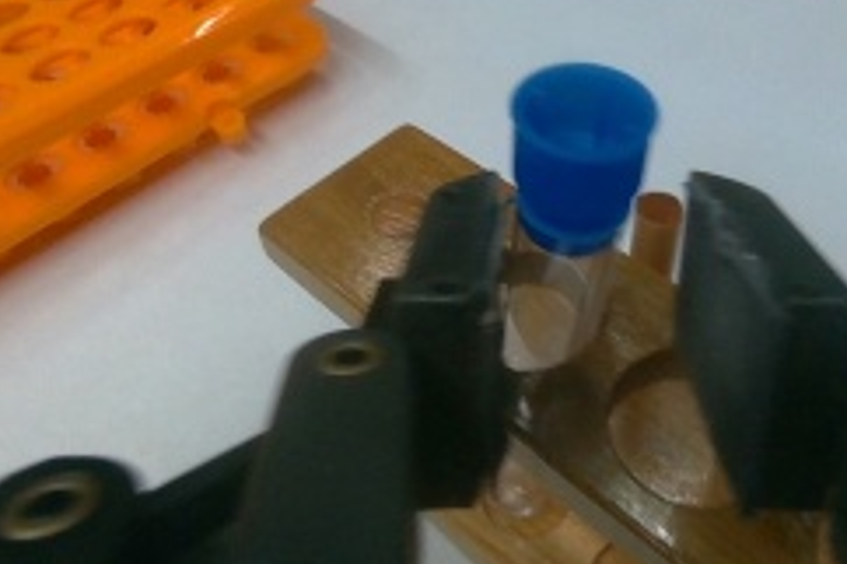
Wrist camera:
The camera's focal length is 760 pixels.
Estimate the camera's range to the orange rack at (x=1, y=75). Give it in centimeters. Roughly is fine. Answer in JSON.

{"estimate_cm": 23}

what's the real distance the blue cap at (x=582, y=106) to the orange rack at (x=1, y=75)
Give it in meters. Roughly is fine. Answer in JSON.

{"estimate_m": 0.22}

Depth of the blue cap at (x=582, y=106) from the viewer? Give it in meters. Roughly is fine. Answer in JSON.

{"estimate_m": 0.08}

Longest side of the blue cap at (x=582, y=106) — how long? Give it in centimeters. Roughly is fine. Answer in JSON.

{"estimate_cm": 2}

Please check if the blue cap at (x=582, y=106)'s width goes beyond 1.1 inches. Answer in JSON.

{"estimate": false}

